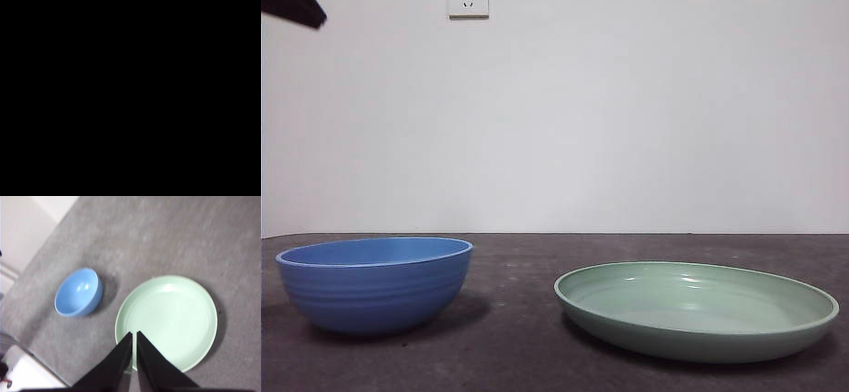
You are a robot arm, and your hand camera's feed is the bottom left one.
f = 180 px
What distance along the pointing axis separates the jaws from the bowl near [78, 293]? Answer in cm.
38.3 cm
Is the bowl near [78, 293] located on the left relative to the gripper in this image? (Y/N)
Y
